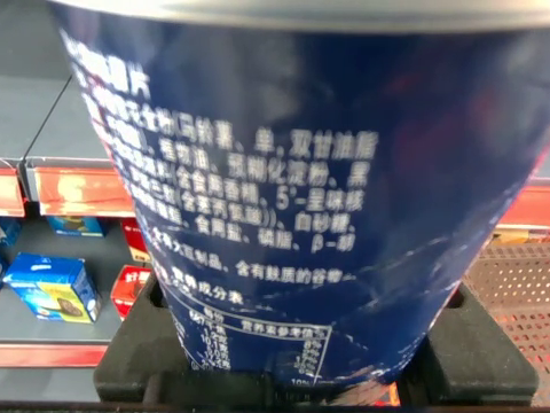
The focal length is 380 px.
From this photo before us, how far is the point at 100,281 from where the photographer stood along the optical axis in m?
0.623

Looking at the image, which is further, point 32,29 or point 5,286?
point 5,286

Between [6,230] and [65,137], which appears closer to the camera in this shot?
[65,137]

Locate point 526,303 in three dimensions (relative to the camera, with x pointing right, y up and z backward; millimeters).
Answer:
(269, -103, -403)

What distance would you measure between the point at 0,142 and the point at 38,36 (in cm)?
17.4

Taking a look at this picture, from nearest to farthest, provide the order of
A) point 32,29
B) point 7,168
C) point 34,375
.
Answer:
point 7,168, point 32,29, point 34,375

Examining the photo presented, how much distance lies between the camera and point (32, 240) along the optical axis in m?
0.655

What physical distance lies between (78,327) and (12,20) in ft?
1.403

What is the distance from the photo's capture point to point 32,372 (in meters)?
0.602

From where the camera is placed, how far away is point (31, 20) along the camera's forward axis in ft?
1.394

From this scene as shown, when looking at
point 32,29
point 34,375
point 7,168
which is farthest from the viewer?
point 34,375

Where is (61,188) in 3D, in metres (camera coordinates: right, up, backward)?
(-0.167, 0.014, -0.294)

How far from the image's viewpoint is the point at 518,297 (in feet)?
1.320

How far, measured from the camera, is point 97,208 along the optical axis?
301 mm

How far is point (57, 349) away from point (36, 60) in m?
0.419

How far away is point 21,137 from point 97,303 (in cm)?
35.8

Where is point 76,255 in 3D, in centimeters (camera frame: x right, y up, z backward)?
(-34.2, -8.4, -64.6)

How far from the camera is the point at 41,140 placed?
0.998ft

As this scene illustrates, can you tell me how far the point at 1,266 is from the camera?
1.978ft

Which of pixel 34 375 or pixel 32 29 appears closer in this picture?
pixel 32 29

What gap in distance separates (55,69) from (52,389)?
50.1 cm

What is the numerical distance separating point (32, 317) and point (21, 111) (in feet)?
1.285

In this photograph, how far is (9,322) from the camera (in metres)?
0.571
